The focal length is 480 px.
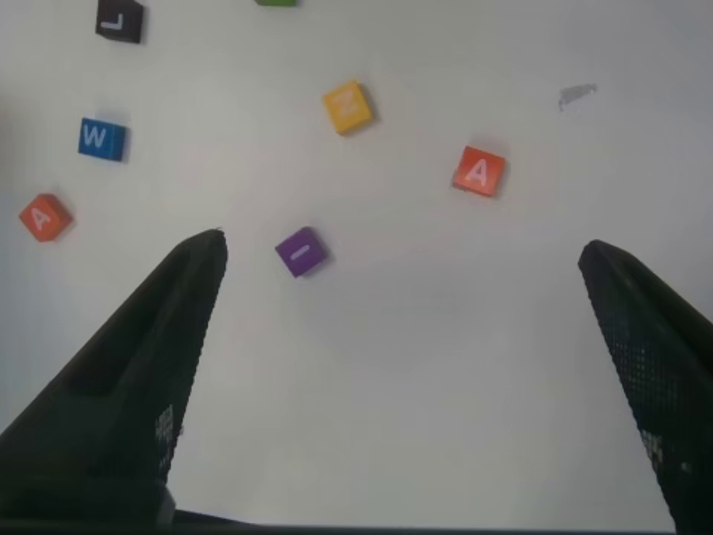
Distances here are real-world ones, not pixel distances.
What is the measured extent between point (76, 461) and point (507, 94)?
0.36 metres

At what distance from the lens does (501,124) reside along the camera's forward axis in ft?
1.18

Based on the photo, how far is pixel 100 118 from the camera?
0.41 metres

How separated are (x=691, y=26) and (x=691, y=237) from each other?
148 mm

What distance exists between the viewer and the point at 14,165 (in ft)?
1.40

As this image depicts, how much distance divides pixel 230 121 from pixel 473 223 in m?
0.21

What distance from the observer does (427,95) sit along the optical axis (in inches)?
14.33

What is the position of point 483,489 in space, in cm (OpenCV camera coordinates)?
(10.6, 18.5, 39.5)

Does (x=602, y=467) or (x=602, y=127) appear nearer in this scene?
(x=602, y=127)

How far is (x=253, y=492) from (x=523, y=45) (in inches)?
16.85

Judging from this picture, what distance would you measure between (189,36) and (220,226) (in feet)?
0.50

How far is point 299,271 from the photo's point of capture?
0.38 meters

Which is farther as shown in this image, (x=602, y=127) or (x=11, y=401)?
(x=11, y=401)

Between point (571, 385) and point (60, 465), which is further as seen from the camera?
point (571, 385)

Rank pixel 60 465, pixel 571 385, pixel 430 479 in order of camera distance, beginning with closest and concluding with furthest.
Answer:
1. pixel 60 465
2. pixel 571 385
3. pixel 430 479

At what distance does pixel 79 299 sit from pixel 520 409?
0.39 m

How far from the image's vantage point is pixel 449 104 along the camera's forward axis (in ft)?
1.19

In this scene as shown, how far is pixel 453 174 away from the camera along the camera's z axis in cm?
36.3

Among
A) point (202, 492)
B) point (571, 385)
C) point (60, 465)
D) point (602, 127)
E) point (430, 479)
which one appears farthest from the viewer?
point (202, 492)

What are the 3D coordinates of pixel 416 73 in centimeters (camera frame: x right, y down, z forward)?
(4.6, -14.6, 36.3)

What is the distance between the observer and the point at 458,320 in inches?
15.02

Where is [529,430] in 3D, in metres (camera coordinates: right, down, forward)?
(0.140, 0.131, 0.384)

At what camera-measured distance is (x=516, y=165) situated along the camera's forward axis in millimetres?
360
